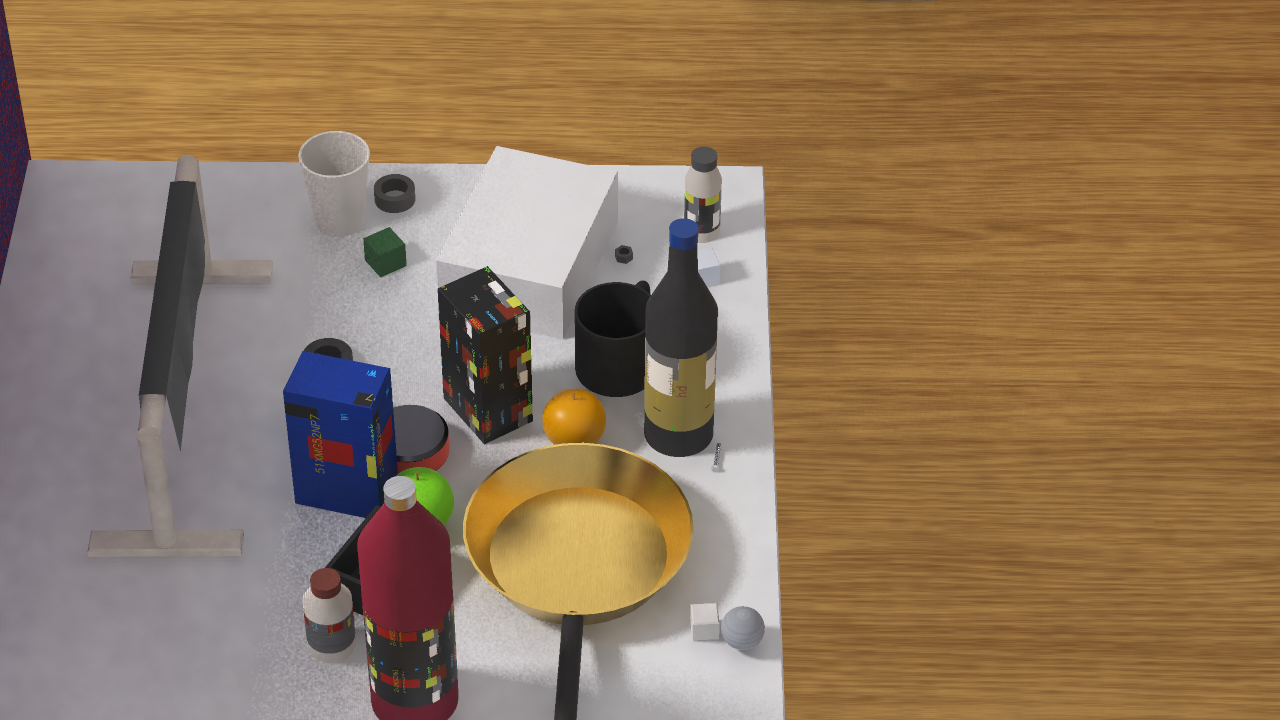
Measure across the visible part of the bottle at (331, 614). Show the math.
Actual size ≈ 4.9 cm
Endpoints: (304, 617), (352, 613)
Size in the image = √((352 − 304)² + (617 − 613)²) = 48 px
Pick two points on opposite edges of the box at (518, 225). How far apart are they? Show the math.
Actual size ≈ 16.5 cm
Endpoints: (467, 201), (598, 262)
Size in the image = √((598 − 467)² + (262 − 201)²) = 145 px
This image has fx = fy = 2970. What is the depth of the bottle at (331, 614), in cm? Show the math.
Distance = focal length × actual size ÷ size in the image = 2970 × 4.9 ÷ 48 = 303.2 cm
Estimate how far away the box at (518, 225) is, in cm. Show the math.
Distance = focal length × actual size ÷ size in the image = 2970 × 16.5 ÷ 145 = 338.0 cm
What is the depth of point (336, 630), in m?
2.983
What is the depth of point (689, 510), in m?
3.107
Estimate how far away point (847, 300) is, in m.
4.762
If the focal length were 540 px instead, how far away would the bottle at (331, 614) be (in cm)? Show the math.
Distance = focal length × actual size ÷ size in the image = 540 × 4.9 ÷ 48 = 55.1 cm
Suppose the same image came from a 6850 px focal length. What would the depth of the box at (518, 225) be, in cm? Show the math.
Distance = focal length × actual size ÷ size in the image = 6850 × 16.5 ÷ 145 = 779.5 cm
